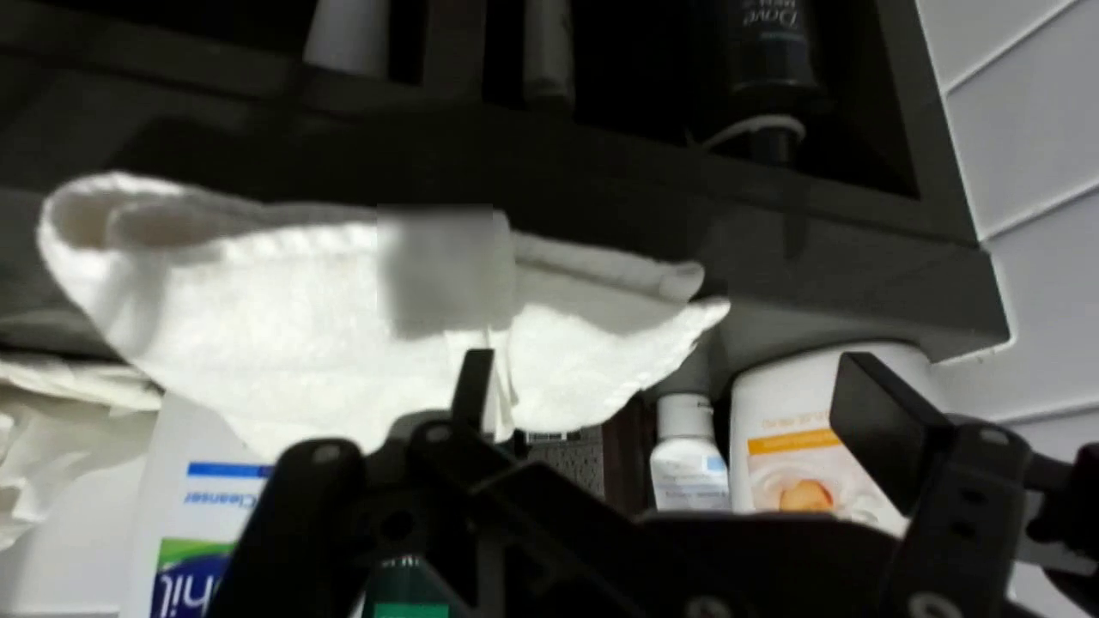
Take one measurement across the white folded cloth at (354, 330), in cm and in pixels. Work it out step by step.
Real span: about 18.1 cm
Opposite edges: (75, 304), (683, 361)
Apparent span = sqrt((683 - 75)^2 + (361 - 304)^2) = 611 px
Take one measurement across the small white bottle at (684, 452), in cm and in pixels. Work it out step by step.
Real span: about 3.4 cm
Opposite edges: (650, 456), (717, 449)
Apparent span = sqrt((717 - 650)^2 + (456 - 449)^2) = 67 px
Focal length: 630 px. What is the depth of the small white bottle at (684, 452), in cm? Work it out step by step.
Distance = focal length * real span / apparent span = 630 * 3.4 / 67 = 32.0 cm
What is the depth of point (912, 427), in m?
0.127
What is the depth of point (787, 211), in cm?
22.9
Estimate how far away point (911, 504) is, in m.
0.129
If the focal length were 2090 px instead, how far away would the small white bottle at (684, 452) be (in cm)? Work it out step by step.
Distance = focal length * real span / apparent span = 2090 * 3.4 / 67 = 106.1 cm
